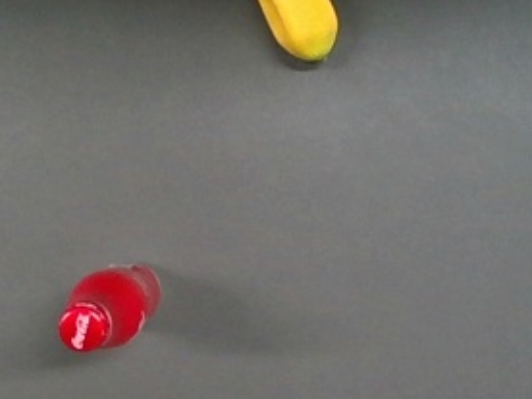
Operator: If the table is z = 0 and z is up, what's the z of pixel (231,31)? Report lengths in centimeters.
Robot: ~0.0 cm
